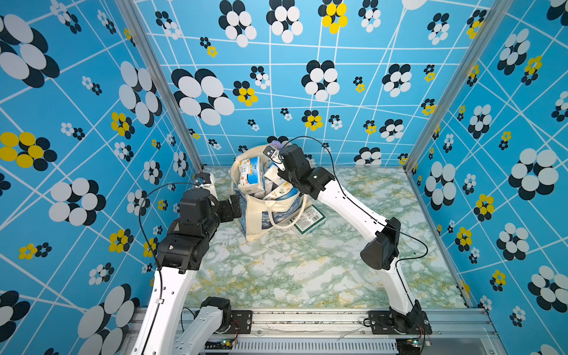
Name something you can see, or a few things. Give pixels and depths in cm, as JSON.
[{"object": "green white tissue pack", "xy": [312, 217], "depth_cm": 95.4}]
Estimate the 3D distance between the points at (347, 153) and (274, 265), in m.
0.713
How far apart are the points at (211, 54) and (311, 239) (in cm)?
84.1
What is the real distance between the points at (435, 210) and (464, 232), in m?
0.182
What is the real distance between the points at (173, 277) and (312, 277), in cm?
56.4
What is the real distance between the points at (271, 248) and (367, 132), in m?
0.739
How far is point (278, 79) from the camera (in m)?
0.912
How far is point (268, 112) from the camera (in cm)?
101.1
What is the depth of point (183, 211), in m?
0.459
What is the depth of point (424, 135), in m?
1.070
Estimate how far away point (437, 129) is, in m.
1.023
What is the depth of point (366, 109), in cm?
99.2
